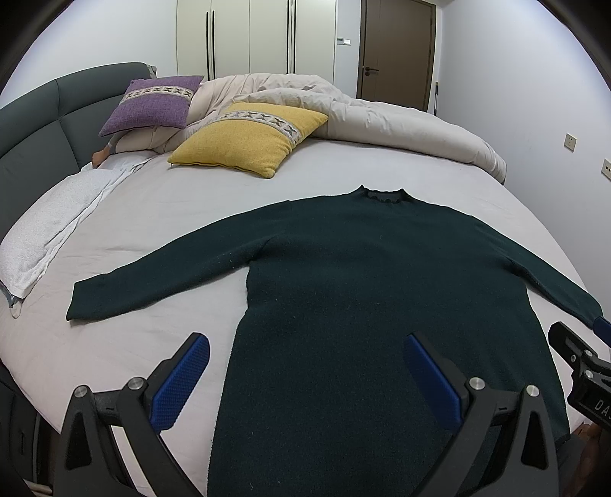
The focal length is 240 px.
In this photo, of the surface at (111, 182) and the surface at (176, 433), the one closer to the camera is the surface at (176, 433).
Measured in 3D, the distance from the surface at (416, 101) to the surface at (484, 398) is 118.2 inches.
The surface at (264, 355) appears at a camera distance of 9.2 inches.
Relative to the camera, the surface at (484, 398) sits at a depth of 2.1 inches.
